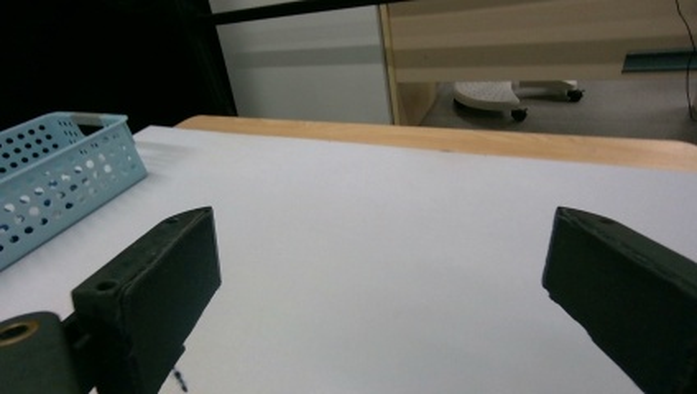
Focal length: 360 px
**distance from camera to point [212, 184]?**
About 44.0 cm.

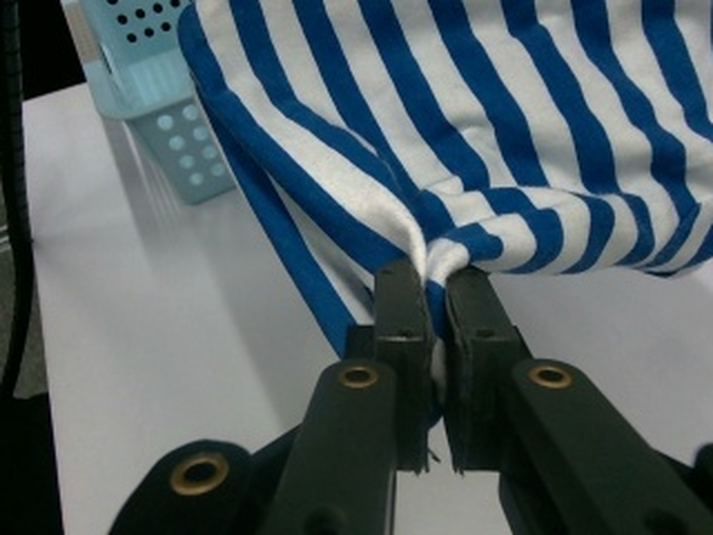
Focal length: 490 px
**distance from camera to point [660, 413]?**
About 21.6 cm.

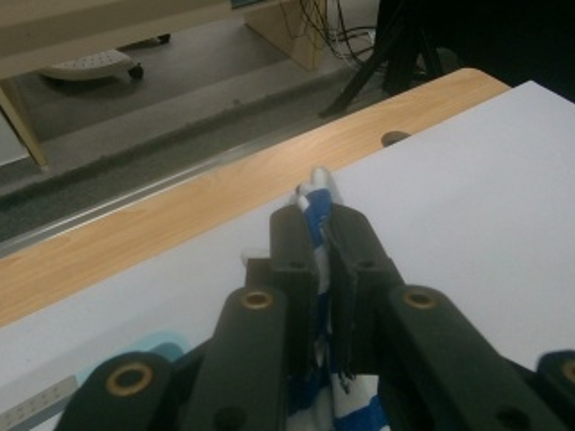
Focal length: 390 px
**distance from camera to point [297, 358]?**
About 8.1 cm.

